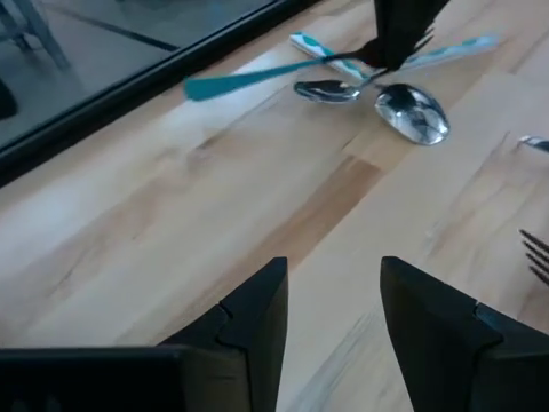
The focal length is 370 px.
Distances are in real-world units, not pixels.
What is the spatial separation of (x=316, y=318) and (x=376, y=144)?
133 millimetres

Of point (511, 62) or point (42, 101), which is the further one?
point (42, 101)

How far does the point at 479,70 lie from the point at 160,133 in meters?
0.265

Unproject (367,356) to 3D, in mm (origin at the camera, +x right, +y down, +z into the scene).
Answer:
(41, 66, 160)

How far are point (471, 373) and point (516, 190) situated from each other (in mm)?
185

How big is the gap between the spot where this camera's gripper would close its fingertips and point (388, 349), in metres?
0.075

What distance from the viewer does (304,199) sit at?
0.754ft

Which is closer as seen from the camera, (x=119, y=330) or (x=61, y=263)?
(x=119, y=330)

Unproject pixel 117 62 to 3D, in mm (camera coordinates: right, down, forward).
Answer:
(-1007, -923, 2457)

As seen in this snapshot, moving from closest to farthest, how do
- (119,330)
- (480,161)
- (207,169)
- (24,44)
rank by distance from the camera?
(119,330) → (480,161) → (207,169) → (24,44)

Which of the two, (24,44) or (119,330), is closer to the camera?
(119,330)

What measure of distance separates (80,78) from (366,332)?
8.811 ft

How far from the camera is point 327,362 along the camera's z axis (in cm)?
16.1

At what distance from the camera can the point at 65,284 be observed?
220 mm

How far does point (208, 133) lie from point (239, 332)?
0.250m

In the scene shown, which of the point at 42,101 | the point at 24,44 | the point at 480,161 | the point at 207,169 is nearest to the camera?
the point at 480,161

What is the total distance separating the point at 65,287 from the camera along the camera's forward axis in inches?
8.58

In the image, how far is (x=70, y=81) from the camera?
93.54 inches

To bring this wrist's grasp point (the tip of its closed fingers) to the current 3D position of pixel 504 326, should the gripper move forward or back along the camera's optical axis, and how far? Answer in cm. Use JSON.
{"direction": "back", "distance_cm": 4.6}

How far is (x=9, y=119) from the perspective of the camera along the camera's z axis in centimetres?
219.1

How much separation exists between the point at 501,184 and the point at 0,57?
350.6 centimetres

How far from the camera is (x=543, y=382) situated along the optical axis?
1.68 inches

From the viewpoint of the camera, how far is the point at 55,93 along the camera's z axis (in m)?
2.312

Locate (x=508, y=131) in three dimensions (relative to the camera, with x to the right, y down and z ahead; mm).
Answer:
(158, -51, 238)

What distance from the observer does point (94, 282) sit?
0.217 metres

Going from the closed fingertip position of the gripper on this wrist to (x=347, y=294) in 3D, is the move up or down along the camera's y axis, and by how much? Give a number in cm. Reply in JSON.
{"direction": "down", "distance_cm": 2.4}

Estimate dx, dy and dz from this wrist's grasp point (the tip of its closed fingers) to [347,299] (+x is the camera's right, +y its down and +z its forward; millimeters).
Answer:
(18, 26, 71)
